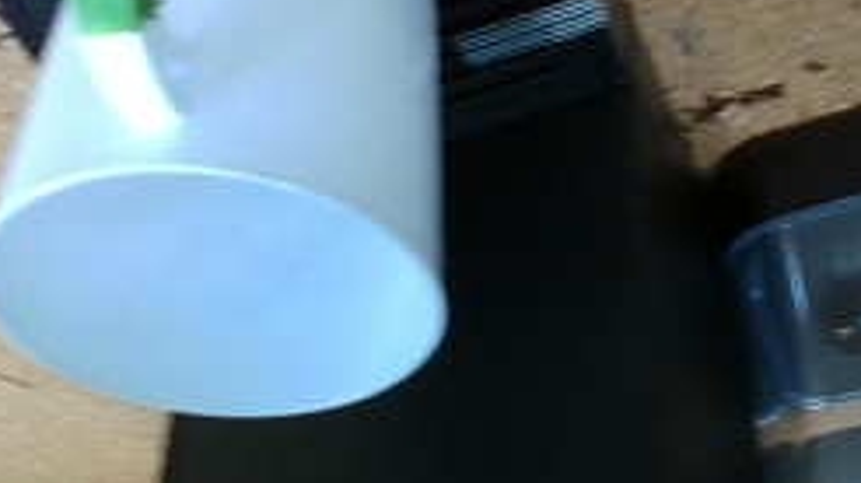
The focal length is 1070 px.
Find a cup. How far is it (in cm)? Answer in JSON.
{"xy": [218, 250], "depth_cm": 21.3}
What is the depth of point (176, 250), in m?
0.21
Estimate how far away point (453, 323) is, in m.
0.23
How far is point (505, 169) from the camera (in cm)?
25.0
